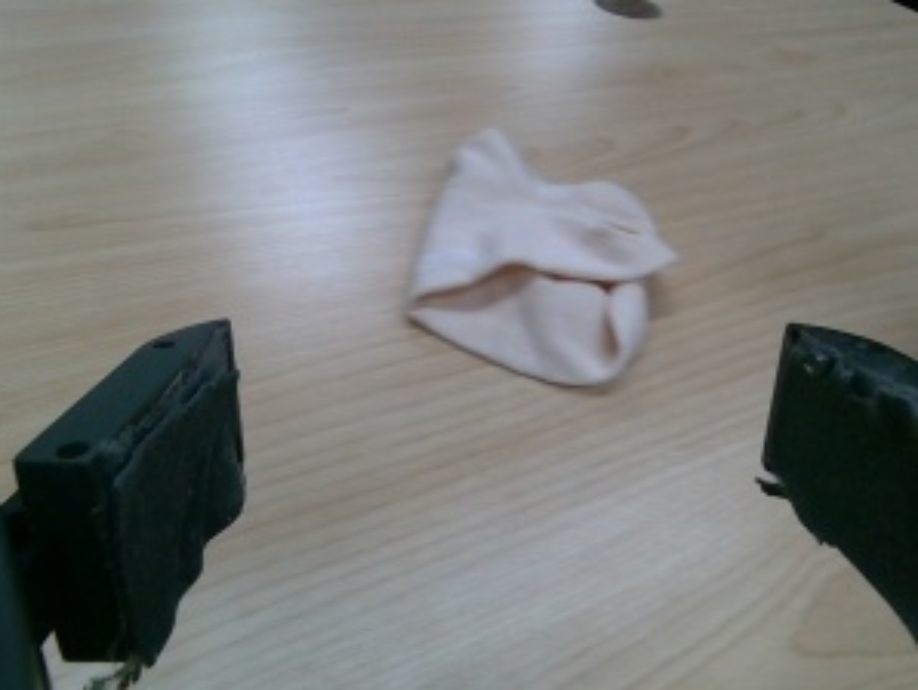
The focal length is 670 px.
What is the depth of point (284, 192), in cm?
27.0
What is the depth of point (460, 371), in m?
0.212
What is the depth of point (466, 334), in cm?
22.1
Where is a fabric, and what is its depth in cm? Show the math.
Position in the image: (543, 251)
Opposite edges: (433, 221), (644, 305)
Size in pixels = √((644 − 433)² + (305 − 221)²) = 227 px
Actual size ≈ 8.2 cm
Distance = focal length × actual size / size in pixels = 670 × 8.2 / 227 = 24.2 cm
